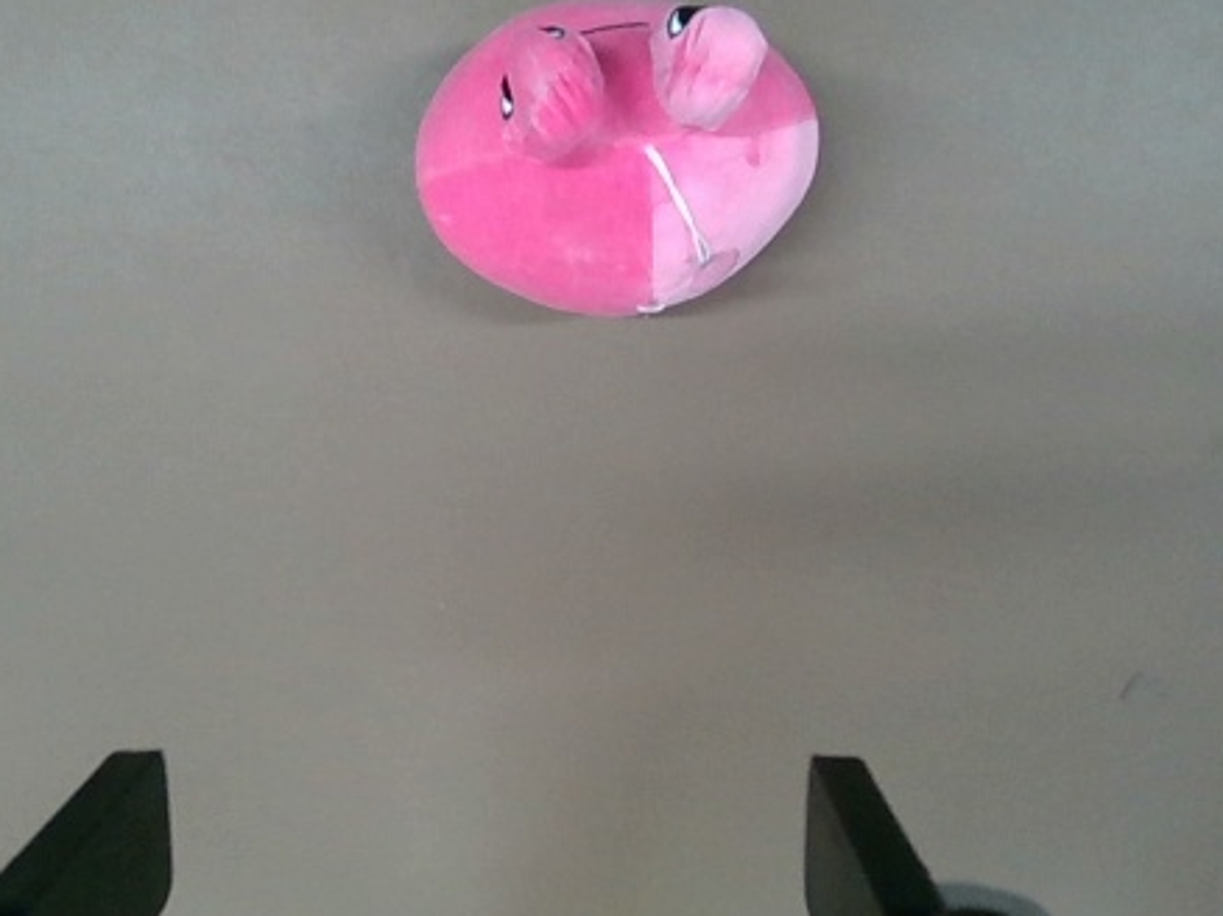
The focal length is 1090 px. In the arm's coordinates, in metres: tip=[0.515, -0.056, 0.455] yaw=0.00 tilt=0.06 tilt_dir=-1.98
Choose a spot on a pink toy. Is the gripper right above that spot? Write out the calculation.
Pink toy: pixel (618, 149)
Where the gripper would land: (557, 406)
Offset right in the image ≈ 0.033 m
Offset up in the image ≈ 0.129 m
Image right, in the arm's axes = (cos(yaw), sin(yaw)) = (cos(0.00), sin(0.00)) = (1.000, 0.000)
Image up, in the arm's axes = (-sin(yaw), cos(yaw)) = (0.000, 1.000)
Move = offset right × image right + offset up × image up = 0.033 × (1.000, 0.000) + 0.129 × (0.000, 1.000) = (0.033, 0.129) m
Target = tip + move = (0.515, -0.056) + (0.033, 0.129) = (0.548, 0.073) m
Distance to move = √(0.033² + 0.129²) = 0.133 m
Lined up (within 0.02 m)? 0.133 ≥ 0.02, so no
